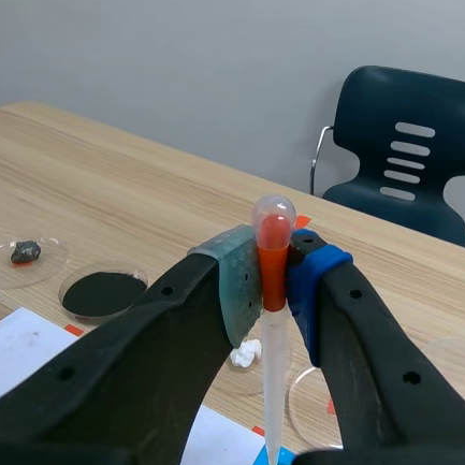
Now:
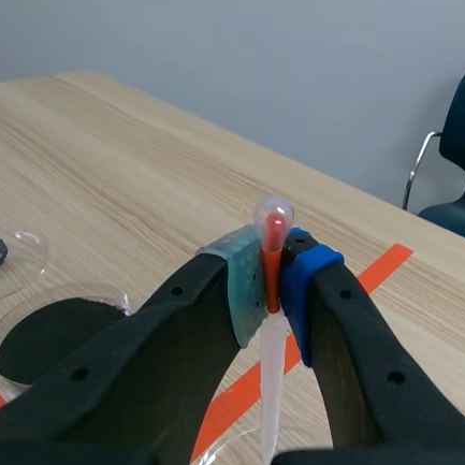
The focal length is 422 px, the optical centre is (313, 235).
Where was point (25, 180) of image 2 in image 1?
[22, 201]
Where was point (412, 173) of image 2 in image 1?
[314, 161]
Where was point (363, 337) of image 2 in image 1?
on the gripper
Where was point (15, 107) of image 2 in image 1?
out of view
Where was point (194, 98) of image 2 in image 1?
[118, 112]
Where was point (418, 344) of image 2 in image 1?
hidden
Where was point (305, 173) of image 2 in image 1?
[231, 173]
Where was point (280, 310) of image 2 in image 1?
on the gripper
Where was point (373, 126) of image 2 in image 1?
[278, 124]
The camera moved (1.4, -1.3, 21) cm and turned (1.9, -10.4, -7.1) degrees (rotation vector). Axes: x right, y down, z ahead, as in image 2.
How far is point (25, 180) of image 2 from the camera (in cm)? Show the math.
Match in image 1: (22, 201)
Lens distortion: too large to triangulate
Estimated depth ≈ 43.5 cm
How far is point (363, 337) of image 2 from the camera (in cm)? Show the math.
Match in image 1: it moves with the camera, so can't triangulate
Estimated depth ≈ 7.4 cm
